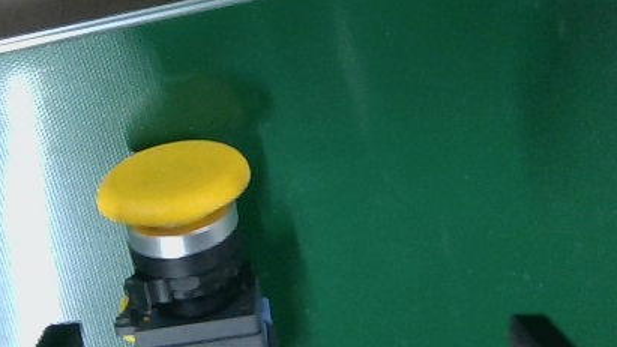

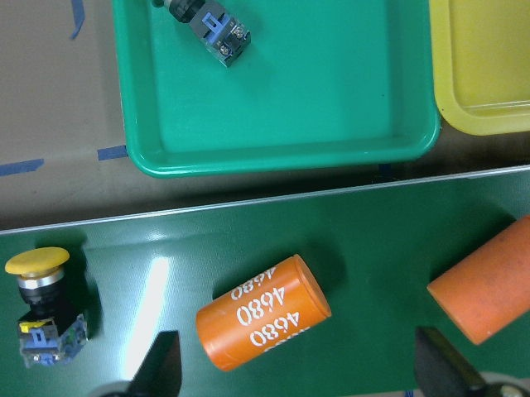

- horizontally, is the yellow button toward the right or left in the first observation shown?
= left
